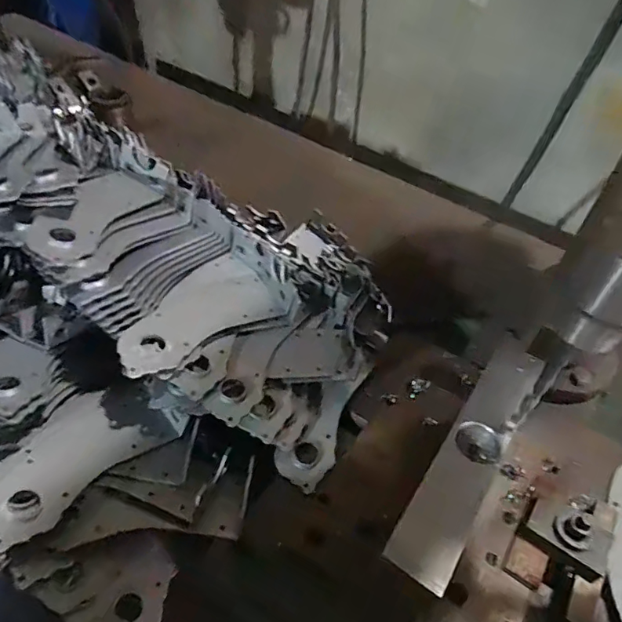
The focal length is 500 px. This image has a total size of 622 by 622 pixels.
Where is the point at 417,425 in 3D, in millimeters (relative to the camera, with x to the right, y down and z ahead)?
(99, 106, 460)

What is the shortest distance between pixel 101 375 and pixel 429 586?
420mm

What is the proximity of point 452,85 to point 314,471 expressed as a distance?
1140mm

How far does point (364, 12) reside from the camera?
122.7 centimetres

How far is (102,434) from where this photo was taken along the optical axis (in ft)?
1.469

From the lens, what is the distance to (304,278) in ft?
1.748

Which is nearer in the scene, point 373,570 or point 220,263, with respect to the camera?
point 373,570

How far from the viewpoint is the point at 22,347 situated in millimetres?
478

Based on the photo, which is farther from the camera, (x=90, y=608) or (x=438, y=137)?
(x=438, y=137)

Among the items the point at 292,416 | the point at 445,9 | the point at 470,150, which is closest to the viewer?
the point at 292,416

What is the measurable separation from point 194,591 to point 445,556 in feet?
0.811

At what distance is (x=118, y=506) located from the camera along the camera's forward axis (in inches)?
16.33

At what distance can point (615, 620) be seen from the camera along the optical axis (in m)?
0.382

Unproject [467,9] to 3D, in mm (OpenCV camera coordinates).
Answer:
(360, -692, 1145)

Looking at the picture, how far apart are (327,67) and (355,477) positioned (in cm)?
118.7

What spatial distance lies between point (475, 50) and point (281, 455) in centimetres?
113.8

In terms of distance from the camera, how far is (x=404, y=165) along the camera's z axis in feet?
4.691

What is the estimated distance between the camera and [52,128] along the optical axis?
54.0 cm

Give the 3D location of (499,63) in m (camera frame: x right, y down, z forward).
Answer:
(0.440, -0.579, 1.167)

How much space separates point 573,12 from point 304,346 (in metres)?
1.012

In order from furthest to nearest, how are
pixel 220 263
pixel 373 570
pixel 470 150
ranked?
1. pixel 470 150
2. pixel 220 263
3. pixel 373 570

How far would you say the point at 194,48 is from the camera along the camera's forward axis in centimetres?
164.1

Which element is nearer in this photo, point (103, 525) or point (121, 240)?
point (103, 525)
